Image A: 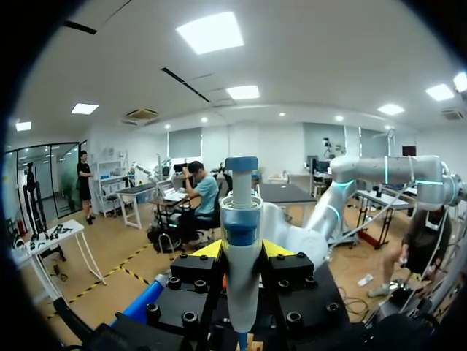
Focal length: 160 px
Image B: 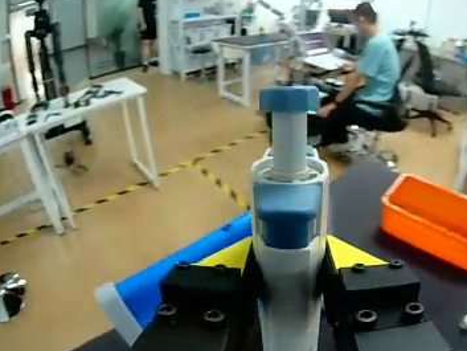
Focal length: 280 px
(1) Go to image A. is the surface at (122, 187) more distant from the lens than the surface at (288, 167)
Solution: nope
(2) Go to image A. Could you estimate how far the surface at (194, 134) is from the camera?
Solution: The surface at (194, 134) is at a depth of 5.32 m.
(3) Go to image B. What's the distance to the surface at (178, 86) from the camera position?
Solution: From the lens, the surface at (178, 86) is about 3.99 m away.
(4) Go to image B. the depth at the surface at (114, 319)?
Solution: Seen from the camera, the surface at (114, 319) lies at a depth of 0.22 m.
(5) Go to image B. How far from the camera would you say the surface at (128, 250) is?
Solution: By my estimate, the surface at (128, 250) is 1.58 m from the camera.
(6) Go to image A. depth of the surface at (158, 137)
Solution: The picture puts the surface at (158, 137) at a depth of 5.44 m.
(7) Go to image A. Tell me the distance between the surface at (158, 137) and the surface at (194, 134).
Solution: As the crow flies, the surface at (158, 137) to the surface at (194, 134) is 1.61 m.
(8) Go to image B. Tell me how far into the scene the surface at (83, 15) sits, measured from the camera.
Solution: From where the picture was taken, the surface at (83, 15) is about 4.14 m away.
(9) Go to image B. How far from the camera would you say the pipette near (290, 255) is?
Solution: From where the picture was taken, the pipette near (290, 255) is about 0.09 m away.
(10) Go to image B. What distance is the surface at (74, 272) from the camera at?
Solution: The surface at (74, 272) is at a depth of 1.42 m.
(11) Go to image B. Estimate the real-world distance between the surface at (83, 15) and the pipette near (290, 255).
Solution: The distance from the surface at (83, 15) to the pipette near (290, 255) is 5.78 m.
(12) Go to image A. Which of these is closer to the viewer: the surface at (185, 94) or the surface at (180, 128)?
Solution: Depth-wise, of the surface at (185, 94) and the surface at (180, 128), the nearer is the surface at (185, 94).
